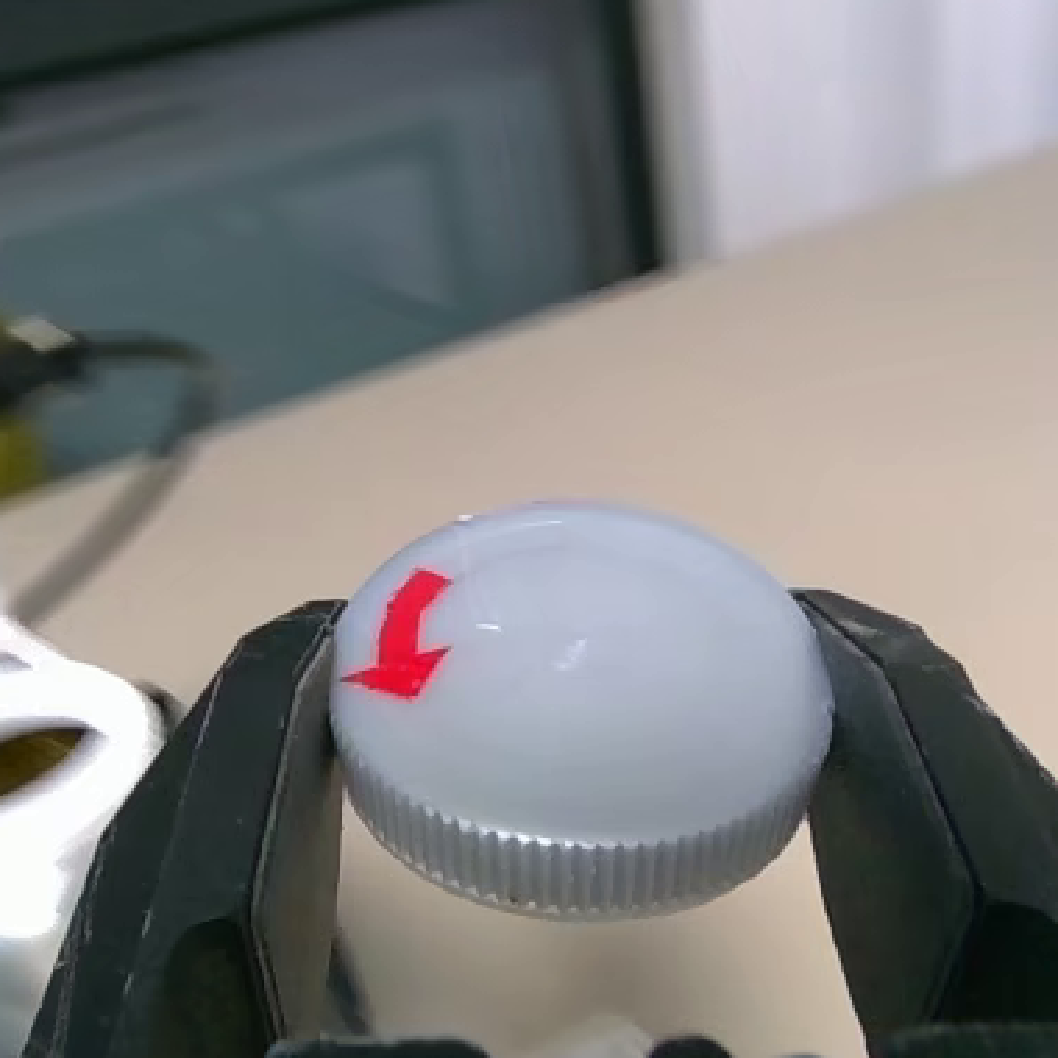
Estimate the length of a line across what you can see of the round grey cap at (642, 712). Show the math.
Physical size ≈ 5.0 cm
Opposite edges: (332, 712), (833, 712)
Size in pixels = 833 − 332 = 501 px
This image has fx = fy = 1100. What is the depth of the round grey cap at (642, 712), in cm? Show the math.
Distance from the camera = focal length × physical size / size in pixels = 1100 × 5.0 / 501 = 11.0 cm
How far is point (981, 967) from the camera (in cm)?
8.2
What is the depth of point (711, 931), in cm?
34.4
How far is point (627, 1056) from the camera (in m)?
0.309
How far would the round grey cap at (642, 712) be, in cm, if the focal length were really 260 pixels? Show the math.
Distance from the camera = focal length × physical size / size in pixels = 260 × 5.0 / 501 = 2.6 cm
